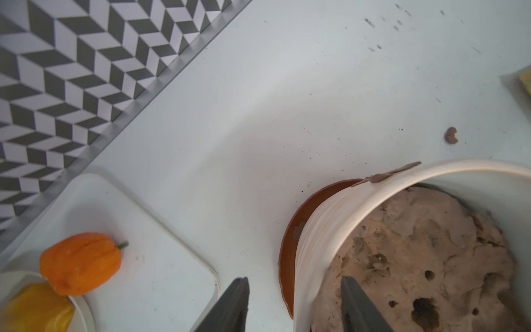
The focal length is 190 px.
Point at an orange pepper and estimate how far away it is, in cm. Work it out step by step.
Location: (82, 262)
Opposite edges: (68, 238), (96, 287)
Apparent span = √((96 - 68)² + (287 - 238)²) = 56 px
Physical span ≈ 6.2 cm
Depth = focal length × physical span / apparent span = 190 × 6.2 / 56 = 21.0 cm
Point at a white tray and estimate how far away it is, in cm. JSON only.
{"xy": [161, 292], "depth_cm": 24.6}
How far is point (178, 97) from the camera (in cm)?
28.2
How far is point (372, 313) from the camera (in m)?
0.067
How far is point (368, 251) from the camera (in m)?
0.139
